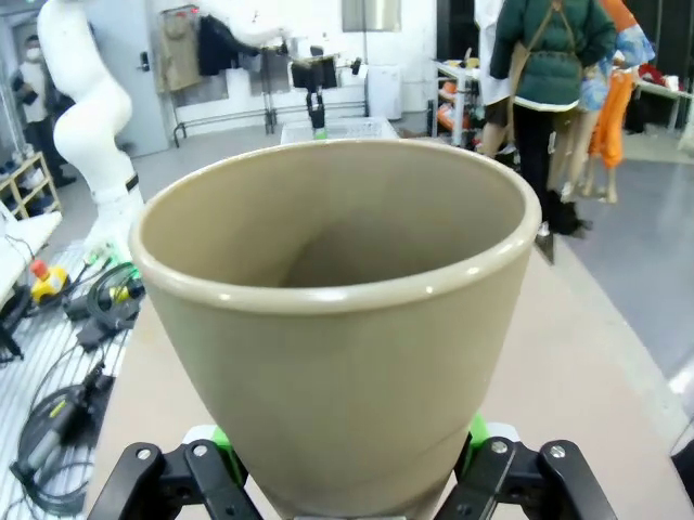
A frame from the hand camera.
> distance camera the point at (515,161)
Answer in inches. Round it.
Around 106 in.
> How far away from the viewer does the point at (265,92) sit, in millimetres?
Around 3552 mm.
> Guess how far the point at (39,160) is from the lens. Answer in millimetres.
Around 2448 mm.
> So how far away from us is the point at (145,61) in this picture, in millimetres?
Around 2927 mm.
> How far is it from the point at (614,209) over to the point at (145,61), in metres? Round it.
Around 4.09 m.
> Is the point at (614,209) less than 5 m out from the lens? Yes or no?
Yes.
